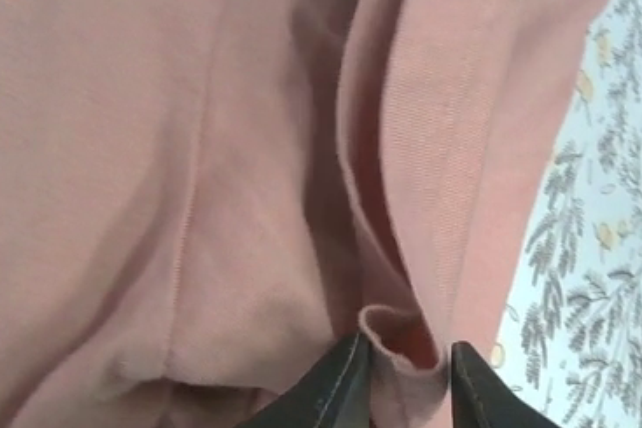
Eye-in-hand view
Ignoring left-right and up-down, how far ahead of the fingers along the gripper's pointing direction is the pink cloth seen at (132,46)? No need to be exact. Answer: 4 centimeters
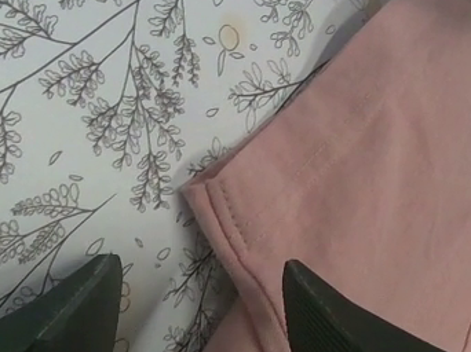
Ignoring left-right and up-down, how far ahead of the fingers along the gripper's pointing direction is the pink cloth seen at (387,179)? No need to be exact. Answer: 5 centimeters
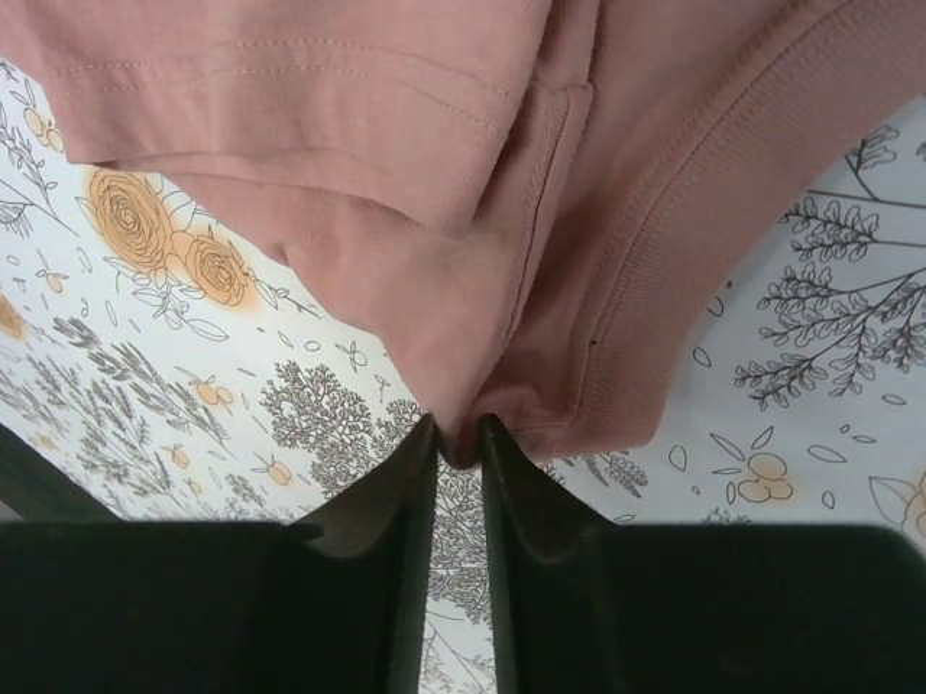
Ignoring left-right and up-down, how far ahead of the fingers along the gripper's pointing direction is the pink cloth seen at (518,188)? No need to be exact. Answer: 2 centimeters
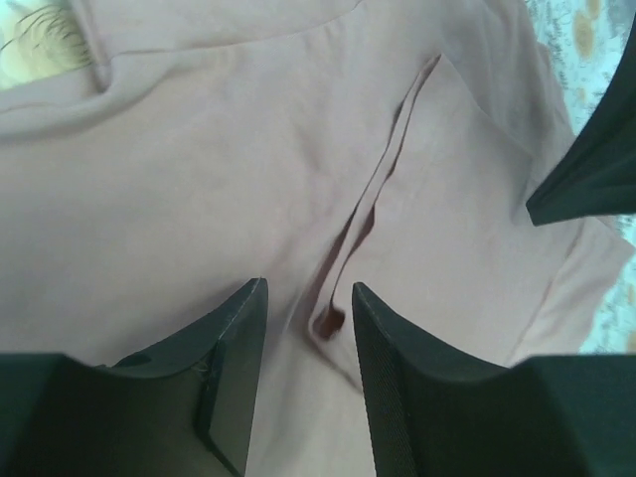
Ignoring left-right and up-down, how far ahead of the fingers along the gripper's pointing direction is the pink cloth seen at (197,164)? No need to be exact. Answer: 3 centimeters
